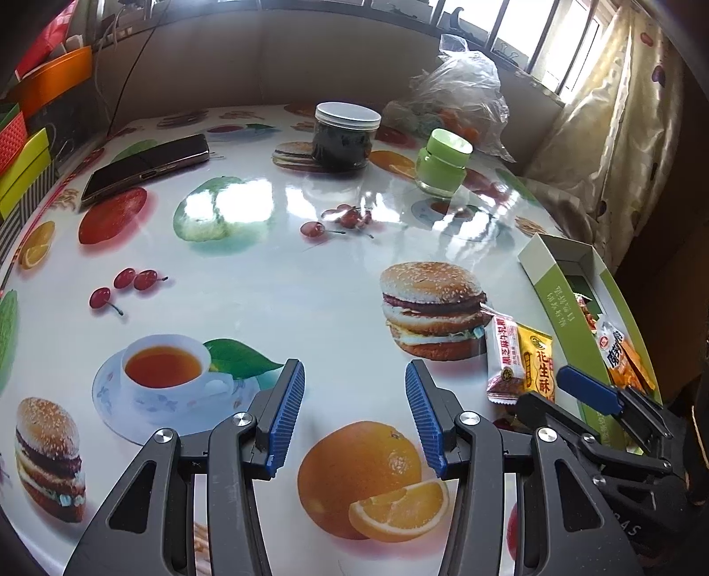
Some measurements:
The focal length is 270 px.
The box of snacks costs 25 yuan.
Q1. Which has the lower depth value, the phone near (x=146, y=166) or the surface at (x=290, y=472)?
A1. I'd say the surface at (x=290, y=472).

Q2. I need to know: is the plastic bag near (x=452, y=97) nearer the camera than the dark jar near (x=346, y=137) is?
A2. no

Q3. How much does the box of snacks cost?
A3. 25 yuan

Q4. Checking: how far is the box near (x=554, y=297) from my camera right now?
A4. It's 194 mm away.

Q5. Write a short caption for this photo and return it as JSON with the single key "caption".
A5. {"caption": "A robot gripper reaches over a table with jars, a phone and wrapped snacks"}

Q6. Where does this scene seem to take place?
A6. It is indoors, at a table beside a window with bars and a curtain.

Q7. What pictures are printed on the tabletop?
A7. It is printed with food pictures such as burgers, oranges, cherries and a cup of tea.

